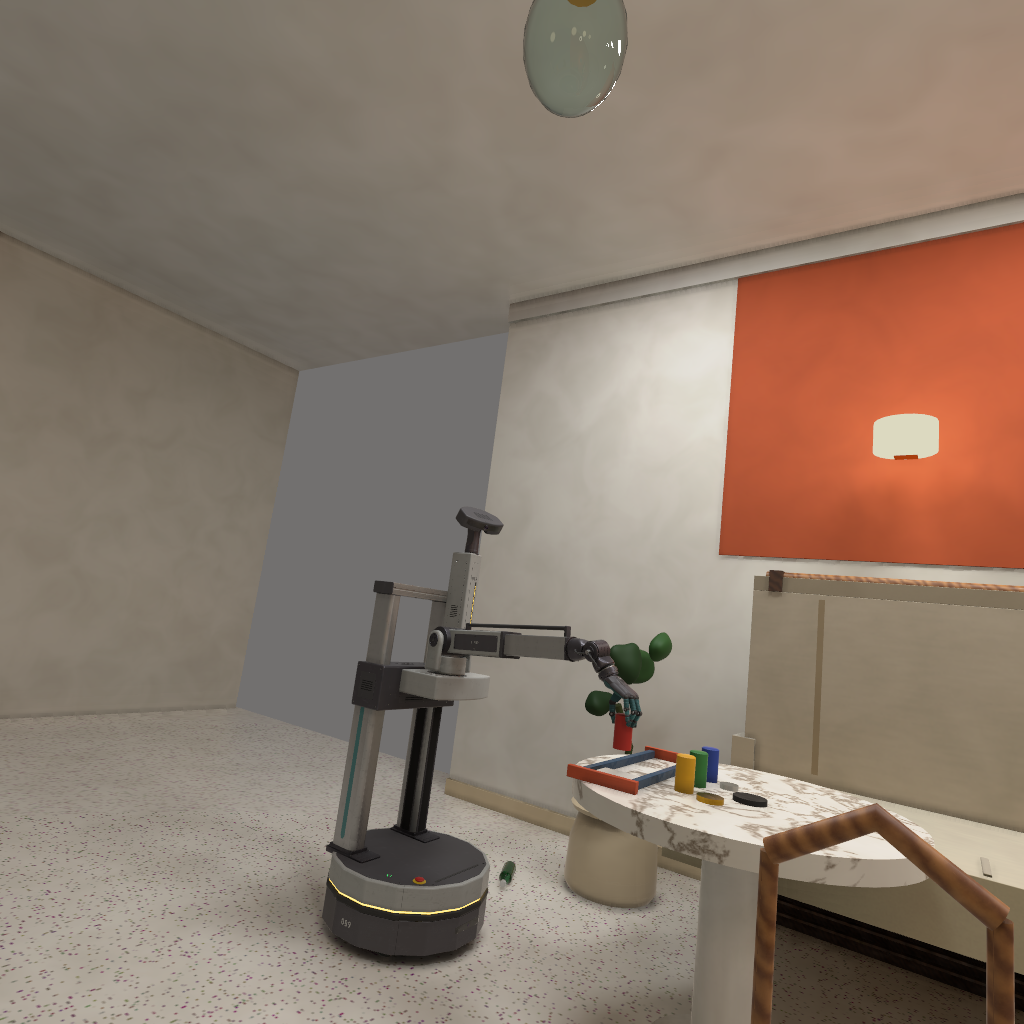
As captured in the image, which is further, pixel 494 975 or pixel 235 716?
pixel 235 716

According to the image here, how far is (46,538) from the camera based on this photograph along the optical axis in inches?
196.19

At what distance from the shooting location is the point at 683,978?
90.92 inches

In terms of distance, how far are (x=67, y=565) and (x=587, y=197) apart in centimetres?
480.2

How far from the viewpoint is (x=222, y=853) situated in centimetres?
288.0

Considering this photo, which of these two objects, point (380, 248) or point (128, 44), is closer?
point (128, 44)

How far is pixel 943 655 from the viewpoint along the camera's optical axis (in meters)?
2.590

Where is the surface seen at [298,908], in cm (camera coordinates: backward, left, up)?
(-246.6, 82.7, -153.6)

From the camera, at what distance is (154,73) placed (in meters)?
3.055

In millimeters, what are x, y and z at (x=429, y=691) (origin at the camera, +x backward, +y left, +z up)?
(-2450, 318, -691)

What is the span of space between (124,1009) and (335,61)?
3.588m

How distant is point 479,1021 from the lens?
6.292 feet

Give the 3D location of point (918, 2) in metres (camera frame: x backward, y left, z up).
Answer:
(-2.290, -1.462, 1.833)

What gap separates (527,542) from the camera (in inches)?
170.93

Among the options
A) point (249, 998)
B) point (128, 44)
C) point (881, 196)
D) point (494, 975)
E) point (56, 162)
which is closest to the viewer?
point (249, 998)

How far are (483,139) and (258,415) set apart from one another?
13.755 feet

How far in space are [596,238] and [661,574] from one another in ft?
6.841

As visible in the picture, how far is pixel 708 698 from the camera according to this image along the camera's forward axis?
347.0 centimetres

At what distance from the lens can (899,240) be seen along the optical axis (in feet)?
11.101

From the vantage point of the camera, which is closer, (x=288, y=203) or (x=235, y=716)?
(x=288, y=203)

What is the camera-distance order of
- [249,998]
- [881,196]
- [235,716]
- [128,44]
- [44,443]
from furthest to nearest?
[235,716] > [44,443] > [881,196] > [128,44] > [249,998]

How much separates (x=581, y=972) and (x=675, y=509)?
2.372 m

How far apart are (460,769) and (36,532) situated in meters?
3.746
